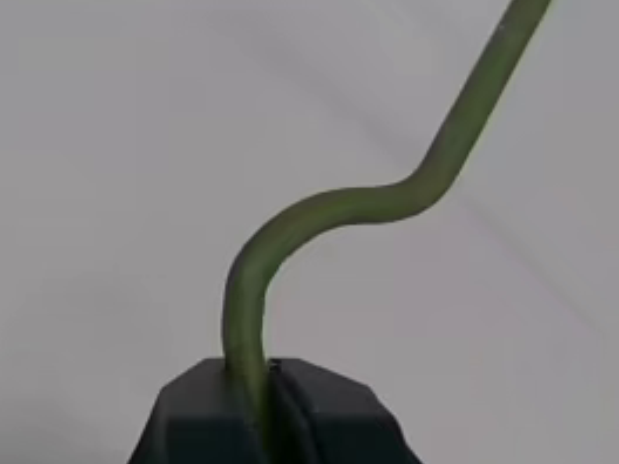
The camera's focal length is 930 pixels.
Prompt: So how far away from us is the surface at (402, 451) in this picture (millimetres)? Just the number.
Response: 77

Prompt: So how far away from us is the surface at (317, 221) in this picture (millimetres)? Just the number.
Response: 111

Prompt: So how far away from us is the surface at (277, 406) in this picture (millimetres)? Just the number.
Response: 86

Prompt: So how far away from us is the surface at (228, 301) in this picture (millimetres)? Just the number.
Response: 96

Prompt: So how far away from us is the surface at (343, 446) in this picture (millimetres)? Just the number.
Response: 76

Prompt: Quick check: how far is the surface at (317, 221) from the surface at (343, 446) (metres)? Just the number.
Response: 0.040

